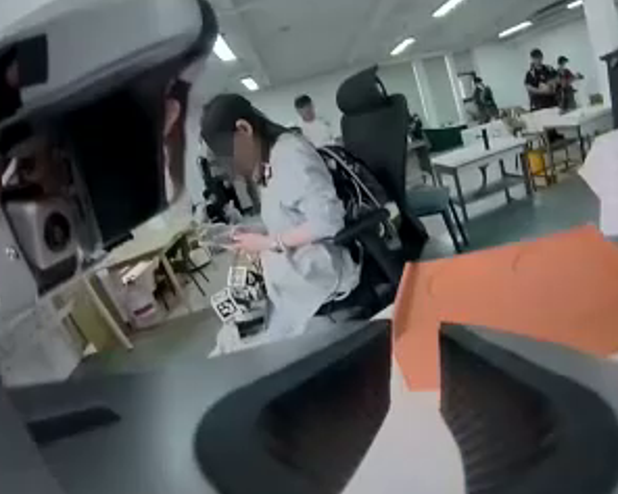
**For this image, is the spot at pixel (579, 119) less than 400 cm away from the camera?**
yes

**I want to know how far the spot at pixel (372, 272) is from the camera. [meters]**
1.084 m

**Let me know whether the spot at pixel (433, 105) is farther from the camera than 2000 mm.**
yes

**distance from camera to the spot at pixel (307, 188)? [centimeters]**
87.9 cm

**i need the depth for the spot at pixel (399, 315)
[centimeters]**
31.3 cm

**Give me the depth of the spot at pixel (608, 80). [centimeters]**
144.9 cm

